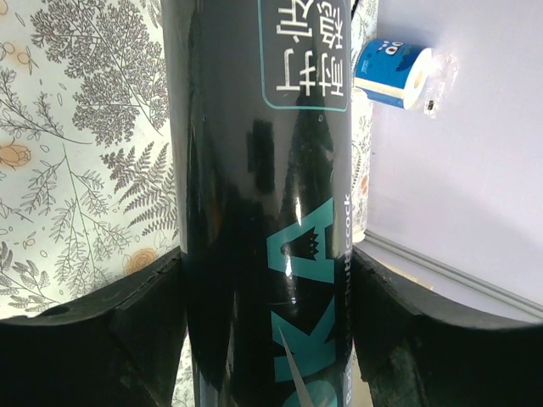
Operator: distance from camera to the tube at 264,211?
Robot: 9.7 centimetres
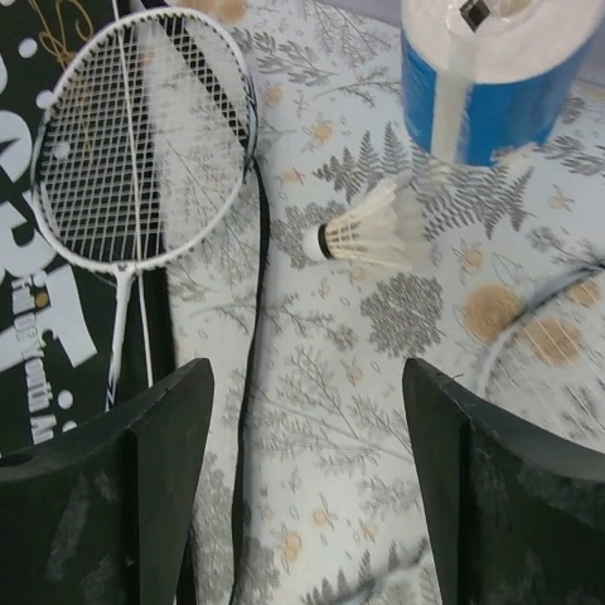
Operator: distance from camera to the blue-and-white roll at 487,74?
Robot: 26.0 centimetres
